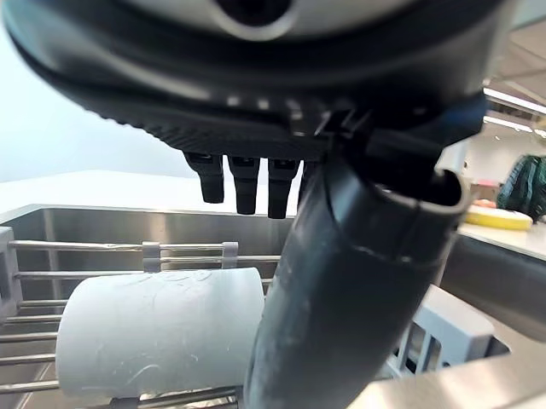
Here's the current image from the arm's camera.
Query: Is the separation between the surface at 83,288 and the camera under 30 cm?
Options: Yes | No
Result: Yes
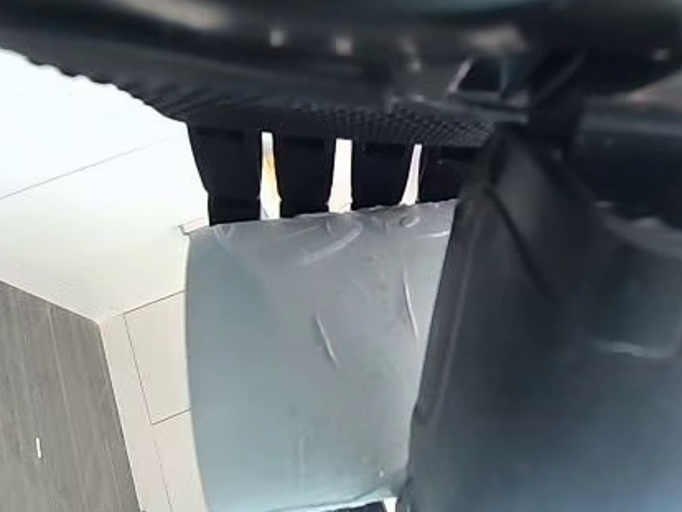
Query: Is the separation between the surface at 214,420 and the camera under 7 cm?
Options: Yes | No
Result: No
